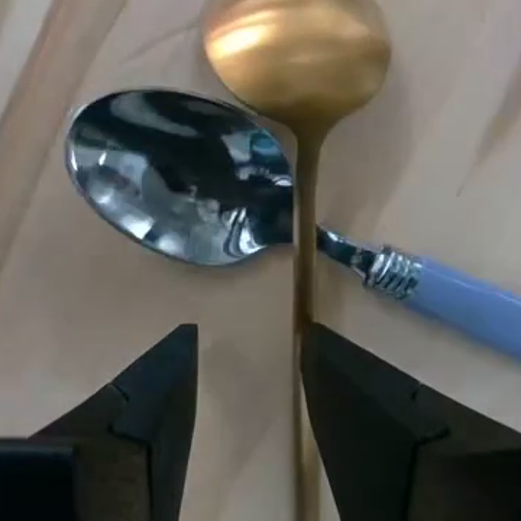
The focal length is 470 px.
Relative to the gripper's current aim, how far over and up or down is the gold spoon? Answer in millimetres. No need to be exact.
right 7, then up 63

how far forward along the approach axis is the gold spoon relative to the finger tips
Answer in millimetres. No need to be exact.
5

